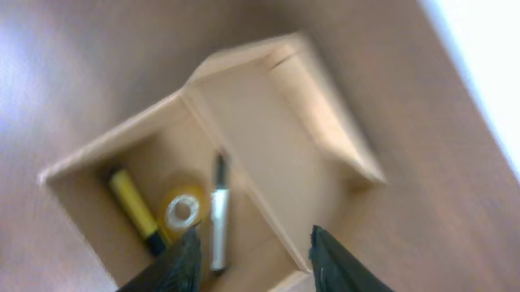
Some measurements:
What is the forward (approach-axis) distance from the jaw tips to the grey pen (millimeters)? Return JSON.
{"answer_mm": 189}
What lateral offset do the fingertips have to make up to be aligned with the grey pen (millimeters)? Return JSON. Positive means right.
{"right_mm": -44}
